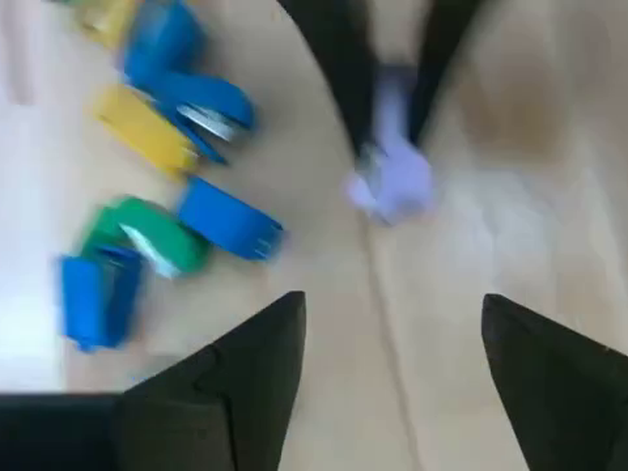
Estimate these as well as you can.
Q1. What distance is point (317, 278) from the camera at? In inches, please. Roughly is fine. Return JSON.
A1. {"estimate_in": 7}

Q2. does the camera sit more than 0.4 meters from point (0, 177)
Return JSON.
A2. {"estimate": false}

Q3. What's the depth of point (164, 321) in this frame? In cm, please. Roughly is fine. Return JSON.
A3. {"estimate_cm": 18}

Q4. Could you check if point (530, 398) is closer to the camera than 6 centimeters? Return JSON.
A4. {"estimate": false}

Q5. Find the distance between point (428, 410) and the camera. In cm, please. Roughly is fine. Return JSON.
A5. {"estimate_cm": 15}

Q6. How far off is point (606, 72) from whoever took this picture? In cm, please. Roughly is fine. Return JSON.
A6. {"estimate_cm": 15}

